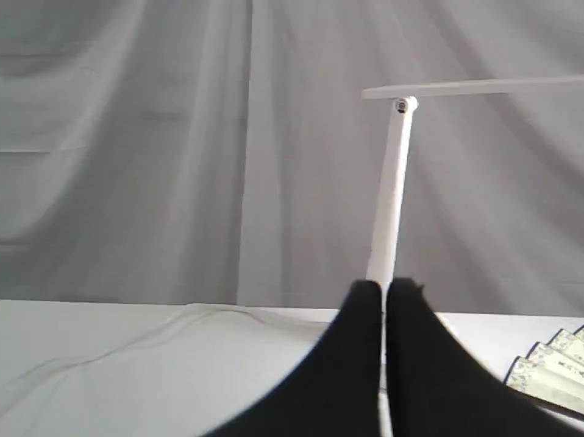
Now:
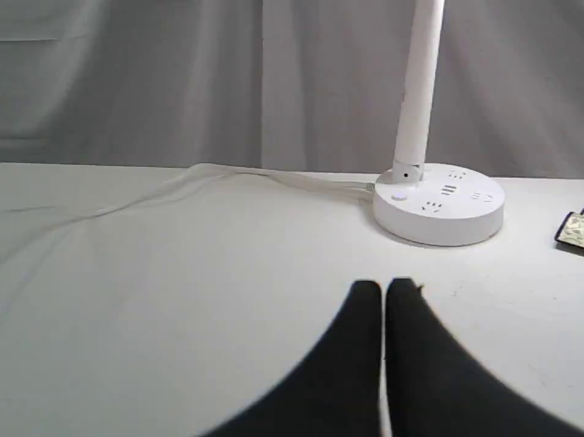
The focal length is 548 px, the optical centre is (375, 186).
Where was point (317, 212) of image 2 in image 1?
[292, 354]
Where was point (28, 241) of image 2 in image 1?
[28, 389]
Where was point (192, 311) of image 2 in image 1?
out of view
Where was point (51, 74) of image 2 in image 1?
[41, 185]
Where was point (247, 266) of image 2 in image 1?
[226, 416]
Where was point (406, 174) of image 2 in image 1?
hidden
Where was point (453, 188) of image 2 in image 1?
hidden
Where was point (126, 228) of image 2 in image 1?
[116, 374]
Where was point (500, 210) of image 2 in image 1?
hidden
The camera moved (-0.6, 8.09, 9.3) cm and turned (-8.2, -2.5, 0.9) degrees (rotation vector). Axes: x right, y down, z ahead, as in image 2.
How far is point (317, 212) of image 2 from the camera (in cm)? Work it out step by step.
In image 1: (292, 354)
Lens distortion: small
Corrected for the turn = (292, 354) rotated by (8.2, 2.5, -0.9) degrees = (321, 272)
Disparity in y = 272 − 212 = 60 px
Pixels from centre = 272 − 186 = 86 px
Depth = (focal length × move down − pixels from centre × move ahead) ÷ disparity = (548 × 8.09 − 86 × 9.3) ÷ 60 = (4433.32 − 799.8) ÷ 60 = 3633.52 ÷ 60 = 60.6 cm
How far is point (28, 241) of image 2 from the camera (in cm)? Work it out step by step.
In image 1: (28, 389)
Lens distortion: small
Corrected for the turn = (28, 389) rotated by (8.2, 2.5, -0.9) degrees = (76, 305)
Disparity in y = 305 − 241 = 64 px
Pixels from centre = 305 − 186 = 119 px
Depth = (focal length × move down − pixels from centre × move ahead) ÷ disparity = (548 × 8.09 − 119 × 9.3) ÷ 64 = (4433.32 − 1106.7) ÷ 64 = 3326.62 ÷ 64 = 52.0 cm
